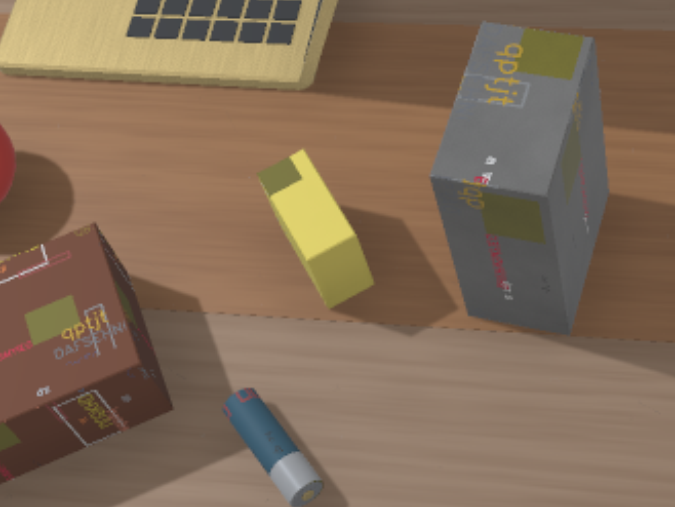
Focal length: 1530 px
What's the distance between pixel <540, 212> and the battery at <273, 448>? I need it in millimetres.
202

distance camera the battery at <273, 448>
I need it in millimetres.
824

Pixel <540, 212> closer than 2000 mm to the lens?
Yes

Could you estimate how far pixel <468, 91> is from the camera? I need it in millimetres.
756

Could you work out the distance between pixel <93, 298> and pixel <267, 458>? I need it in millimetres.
129

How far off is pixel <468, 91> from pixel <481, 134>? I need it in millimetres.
27

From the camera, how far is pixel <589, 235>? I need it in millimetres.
846

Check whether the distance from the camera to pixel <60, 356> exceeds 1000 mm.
No

